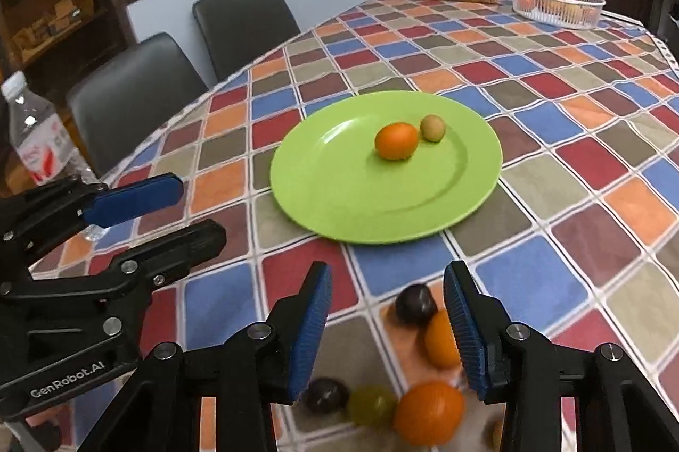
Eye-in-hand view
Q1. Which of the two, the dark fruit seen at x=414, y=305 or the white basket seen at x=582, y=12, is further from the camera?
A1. The white basket

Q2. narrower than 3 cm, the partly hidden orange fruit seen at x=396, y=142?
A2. No

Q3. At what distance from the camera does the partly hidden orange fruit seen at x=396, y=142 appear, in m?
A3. Approximately 0.296 m

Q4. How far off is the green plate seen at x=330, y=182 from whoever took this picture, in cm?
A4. Approximately 30.4 cm

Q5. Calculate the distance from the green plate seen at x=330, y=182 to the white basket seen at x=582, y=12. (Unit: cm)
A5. Approximately 70.2 cm

